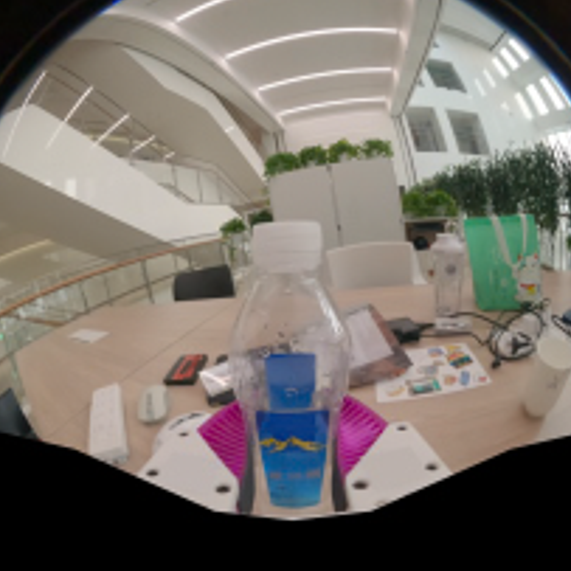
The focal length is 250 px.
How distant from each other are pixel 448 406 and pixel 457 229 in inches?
189.60

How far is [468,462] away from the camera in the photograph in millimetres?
156

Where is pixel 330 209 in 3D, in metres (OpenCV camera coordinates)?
(0.523, -0.900, 2.773)

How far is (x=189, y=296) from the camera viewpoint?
1.537 metres

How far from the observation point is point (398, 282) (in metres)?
0.944

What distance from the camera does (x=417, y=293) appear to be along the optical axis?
0.763 m

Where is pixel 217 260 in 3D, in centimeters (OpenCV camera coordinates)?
(-145.8, -55.4, 516.0)

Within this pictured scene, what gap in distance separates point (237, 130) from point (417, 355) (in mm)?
7019

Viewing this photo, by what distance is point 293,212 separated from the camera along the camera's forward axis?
113.99 inches

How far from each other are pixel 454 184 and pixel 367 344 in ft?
15.583

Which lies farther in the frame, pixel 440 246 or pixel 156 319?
pixel 156 319

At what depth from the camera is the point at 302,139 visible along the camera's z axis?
24.104ft

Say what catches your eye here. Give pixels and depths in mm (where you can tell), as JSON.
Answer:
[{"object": "cluttered table", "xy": [485, 412], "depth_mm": 217}, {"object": "clear water bottle", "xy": [288, 364]}, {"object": "green container", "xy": [499, 257], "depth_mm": 444}]

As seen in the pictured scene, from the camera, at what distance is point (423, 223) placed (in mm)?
2667

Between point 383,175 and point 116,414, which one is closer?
point 116,414

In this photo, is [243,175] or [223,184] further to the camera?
[243,175]

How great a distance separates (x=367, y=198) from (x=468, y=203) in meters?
2.391

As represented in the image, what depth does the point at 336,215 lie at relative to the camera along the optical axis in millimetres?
2775
